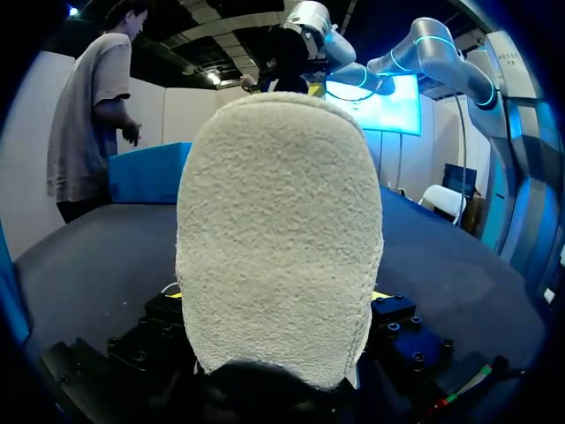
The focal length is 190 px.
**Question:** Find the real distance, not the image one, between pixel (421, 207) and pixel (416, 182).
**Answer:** 6.7 feet

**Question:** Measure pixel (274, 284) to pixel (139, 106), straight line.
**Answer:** 8.4 feet

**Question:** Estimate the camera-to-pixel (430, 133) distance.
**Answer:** 5.5 feet

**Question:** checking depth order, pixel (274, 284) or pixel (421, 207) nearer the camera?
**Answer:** pixel (274, 284)

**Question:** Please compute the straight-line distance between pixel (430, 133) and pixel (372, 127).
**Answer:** 3.4 feet

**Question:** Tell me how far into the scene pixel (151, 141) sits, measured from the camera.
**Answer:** 6.0 feet

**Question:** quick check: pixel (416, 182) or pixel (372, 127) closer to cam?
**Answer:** pixel (372, 127)

